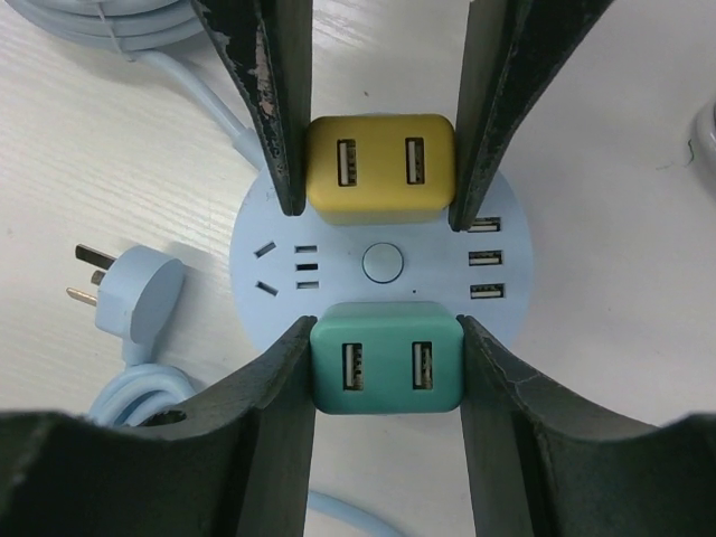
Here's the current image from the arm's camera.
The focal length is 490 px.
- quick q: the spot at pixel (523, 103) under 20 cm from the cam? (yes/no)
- yes
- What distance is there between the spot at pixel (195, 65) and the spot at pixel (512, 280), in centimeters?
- approximately 15.2 cm
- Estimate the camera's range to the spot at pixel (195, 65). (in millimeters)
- approximately 201 mm
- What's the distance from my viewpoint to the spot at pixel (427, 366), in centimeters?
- approximately 12.2 cm
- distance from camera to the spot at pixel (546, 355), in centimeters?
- approximately 20.4 cm
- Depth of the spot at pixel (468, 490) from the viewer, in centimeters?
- approximately 21.4 cm
